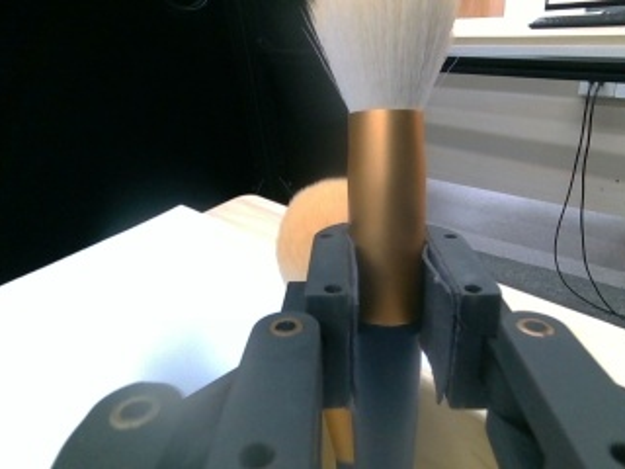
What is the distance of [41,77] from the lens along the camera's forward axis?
1.049 metres

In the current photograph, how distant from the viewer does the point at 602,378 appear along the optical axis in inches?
2.10

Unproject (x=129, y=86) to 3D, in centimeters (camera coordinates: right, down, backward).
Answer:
(-49.8, -40.6, -120.3)

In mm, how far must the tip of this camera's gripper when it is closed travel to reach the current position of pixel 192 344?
264

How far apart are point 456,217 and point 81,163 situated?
1.211m

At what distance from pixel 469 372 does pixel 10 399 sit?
35.2 cm

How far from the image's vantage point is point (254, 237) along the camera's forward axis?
1.538ft

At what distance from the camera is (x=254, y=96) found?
1424mm

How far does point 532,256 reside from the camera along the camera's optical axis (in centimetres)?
139.7

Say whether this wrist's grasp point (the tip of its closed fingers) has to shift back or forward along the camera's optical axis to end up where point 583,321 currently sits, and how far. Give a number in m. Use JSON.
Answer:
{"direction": "forward", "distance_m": 0.212}

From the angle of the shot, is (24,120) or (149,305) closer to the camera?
(149,305)

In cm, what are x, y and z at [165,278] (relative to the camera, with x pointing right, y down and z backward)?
(-14.2, 4.3, -42.3)

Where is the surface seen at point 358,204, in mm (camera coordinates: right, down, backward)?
(10, -7, -91)

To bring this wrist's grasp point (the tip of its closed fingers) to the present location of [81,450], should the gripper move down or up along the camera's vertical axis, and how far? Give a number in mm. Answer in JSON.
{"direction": "down", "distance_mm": 19}

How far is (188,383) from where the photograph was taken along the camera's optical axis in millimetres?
304

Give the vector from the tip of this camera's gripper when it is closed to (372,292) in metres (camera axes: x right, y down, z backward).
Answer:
(-0.005, 0.006, 0.020)

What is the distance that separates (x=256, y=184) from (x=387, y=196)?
5.098 feet

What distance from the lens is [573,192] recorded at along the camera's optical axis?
1.189m

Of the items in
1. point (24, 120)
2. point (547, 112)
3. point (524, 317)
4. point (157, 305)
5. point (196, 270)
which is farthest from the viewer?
point (547, 112)

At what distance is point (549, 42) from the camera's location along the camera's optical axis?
40.29 inches

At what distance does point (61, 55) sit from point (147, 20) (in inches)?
10.10

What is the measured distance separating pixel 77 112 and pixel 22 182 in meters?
0.216

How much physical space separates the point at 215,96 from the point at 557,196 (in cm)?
112.3

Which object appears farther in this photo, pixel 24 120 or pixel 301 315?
pixel 24 120

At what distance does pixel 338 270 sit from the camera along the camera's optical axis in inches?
3.14

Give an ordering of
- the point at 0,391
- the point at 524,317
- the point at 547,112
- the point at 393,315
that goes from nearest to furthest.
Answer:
the point at 524,317
the point at 393,315
the point at 0,391
the point at 547,112

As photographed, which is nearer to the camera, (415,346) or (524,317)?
(524,317)
